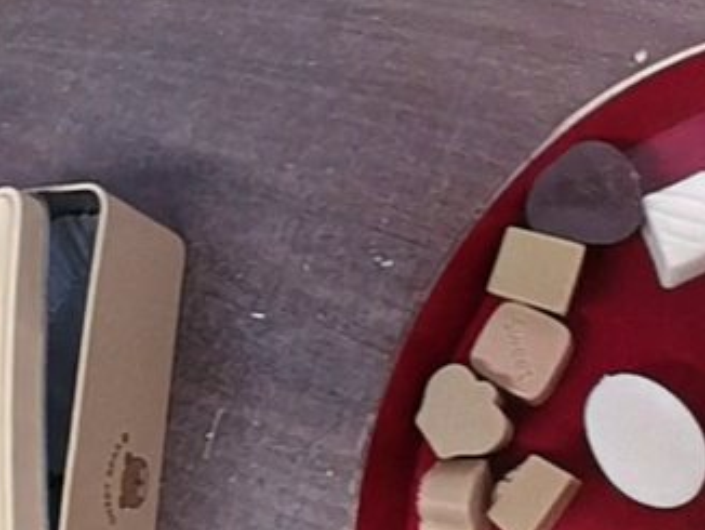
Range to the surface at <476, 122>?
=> The camera is 247 millimetres from the surface at <476, 122>.
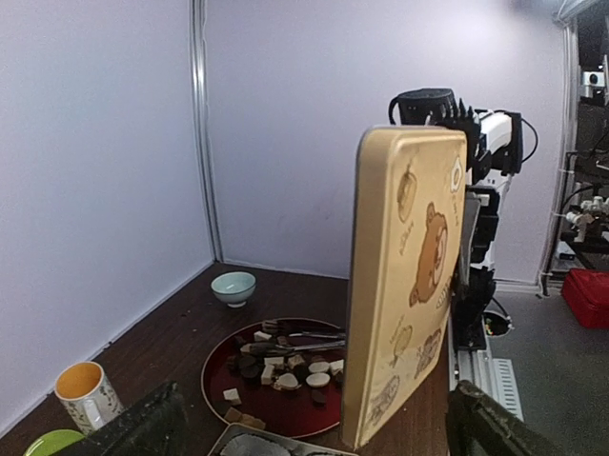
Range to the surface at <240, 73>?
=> The camera is 849 millimetres from the surface at <240, 73>.
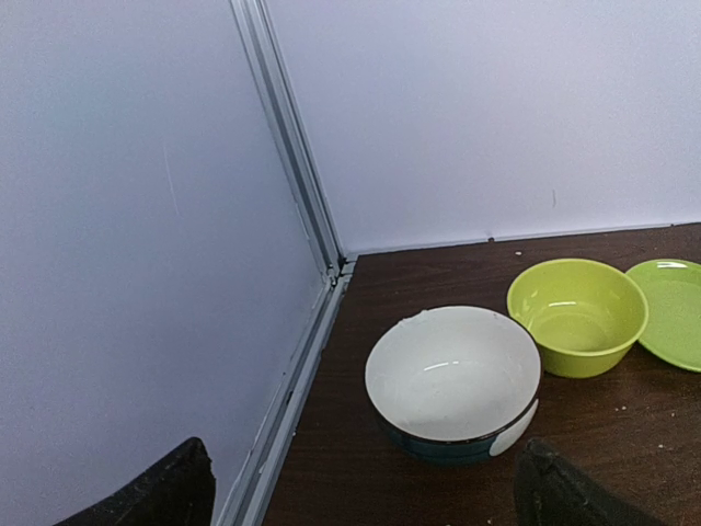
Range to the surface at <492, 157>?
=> The camera is 415 millimetres from the surface at <492, 157>.
